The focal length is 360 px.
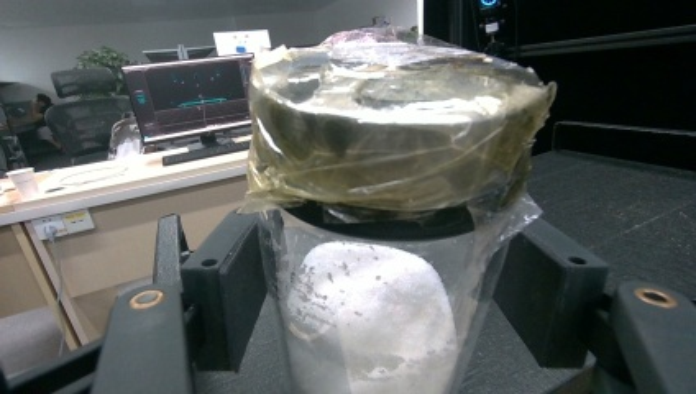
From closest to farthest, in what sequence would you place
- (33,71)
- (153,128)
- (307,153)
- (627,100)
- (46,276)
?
(307,153) < (627,100) < (46,276) < (153,128) < (33,71)

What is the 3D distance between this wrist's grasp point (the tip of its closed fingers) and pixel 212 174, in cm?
161.1

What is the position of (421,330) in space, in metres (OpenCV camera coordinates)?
(0.016, 0.029, 0.077)

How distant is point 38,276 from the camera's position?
1436 millimetres

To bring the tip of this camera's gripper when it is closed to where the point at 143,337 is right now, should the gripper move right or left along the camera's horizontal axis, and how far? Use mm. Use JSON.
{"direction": "left", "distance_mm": 45}

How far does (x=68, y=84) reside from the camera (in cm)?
223.4

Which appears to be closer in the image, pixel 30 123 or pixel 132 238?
pixel 132 238

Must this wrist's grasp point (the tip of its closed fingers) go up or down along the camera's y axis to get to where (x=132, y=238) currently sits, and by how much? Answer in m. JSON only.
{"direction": "down", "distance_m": 0.177}

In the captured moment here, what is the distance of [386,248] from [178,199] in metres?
1.691

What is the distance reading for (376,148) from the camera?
0.198 feet

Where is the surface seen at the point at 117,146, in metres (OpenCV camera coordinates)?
(-1.519, -0.331, 2.347)

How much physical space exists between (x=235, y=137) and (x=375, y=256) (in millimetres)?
2245

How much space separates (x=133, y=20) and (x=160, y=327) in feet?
17.613

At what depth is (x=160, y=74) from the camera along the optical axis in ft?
6.104

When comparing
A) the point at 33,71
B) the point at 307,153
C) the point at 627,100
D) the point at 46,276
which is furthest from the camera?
the point at 33,71

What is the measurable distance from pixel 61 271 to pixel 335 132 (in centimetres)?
186.2

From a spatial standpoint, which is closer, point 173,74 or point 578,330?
point 578,330

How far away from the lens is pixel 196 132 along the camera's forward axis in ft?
6.570

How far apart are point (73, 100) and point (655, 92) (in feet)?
9.920

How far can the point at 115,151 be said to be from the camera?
7.619 ft

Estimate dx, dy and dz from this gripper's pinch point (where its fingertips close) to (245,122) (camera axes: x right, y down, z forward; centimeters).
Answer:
(-61.4, -45.3, 201.8)

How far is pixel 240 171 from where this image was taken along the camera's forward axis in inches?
64.81

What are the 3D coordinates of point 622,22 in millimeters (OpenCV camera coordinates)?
(808, -510, 1031)

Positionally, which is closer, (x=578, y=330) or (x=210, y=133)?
(x=578, y=330)

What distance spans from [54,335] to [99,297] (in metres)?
0.450

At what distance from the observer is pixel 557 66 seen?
1255 millimetres

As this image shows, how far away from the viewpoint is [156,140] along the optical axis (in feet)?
6.259
